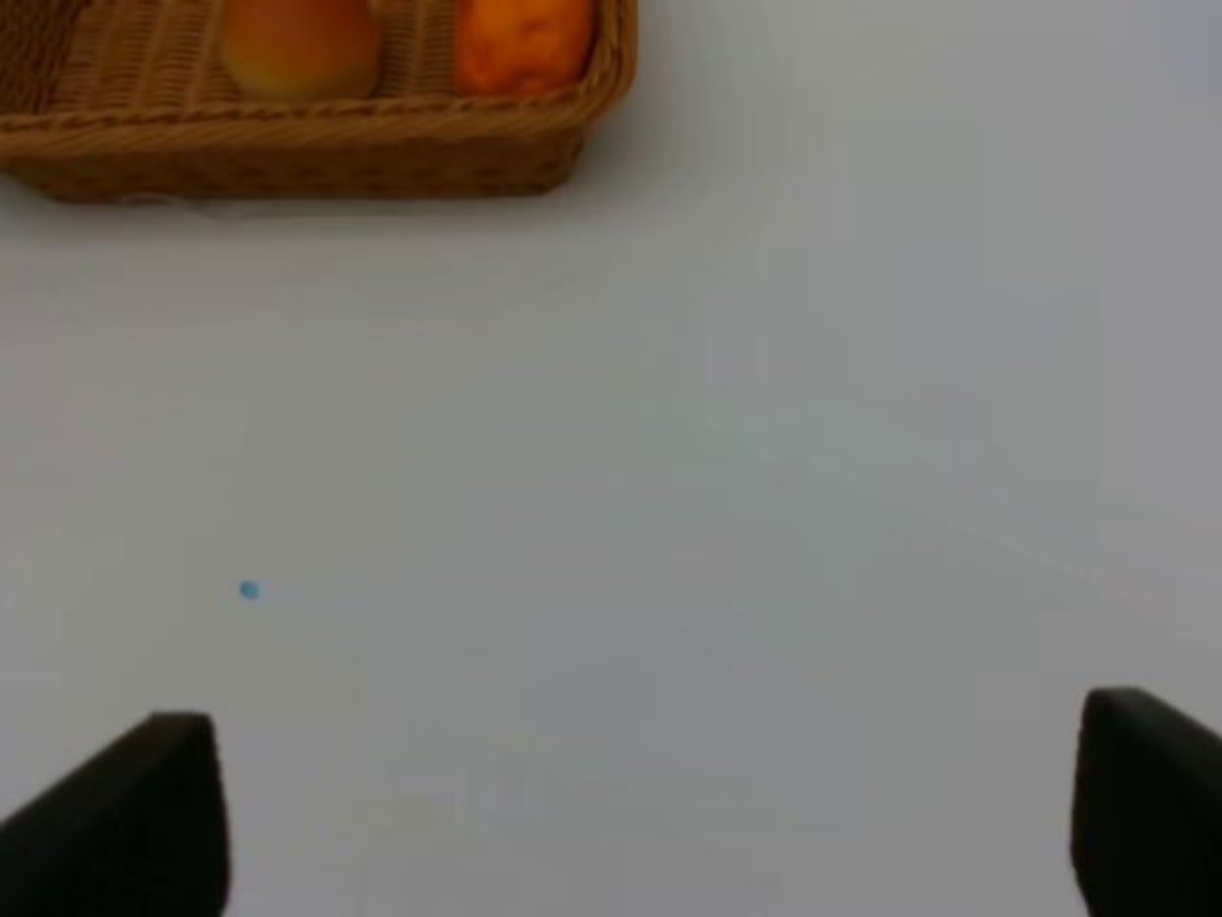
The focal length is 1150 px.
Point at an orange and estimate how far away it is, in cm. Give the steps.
Location: (516, 46)
Edges: (455, 47), (589, 47)
Span in the image = 589 - 455 = 134 px
Physical span ≈ 5.3 cm
Depth = focal length * physical span / span in the image = 1150 * 5.3 / 134 = 45.5 cm
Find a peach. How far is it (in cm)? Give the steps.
Location: (287, 48)
Edges: (222, 51), (379, 51)
Span in the image = 379 - 222 = 157 px
Physical span ≈ 6.4 cm
Depth = focal length * physical span / span in the image = 1150 * 6.4 / 157 = 46.9 cm
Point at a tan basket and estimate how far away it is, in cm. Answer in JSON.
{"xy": [111, 75], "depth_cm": 52.4}
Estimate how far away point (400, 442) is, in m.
0.433
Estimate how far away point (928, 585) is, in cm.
39.5
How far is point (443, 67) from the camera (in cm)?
51.2
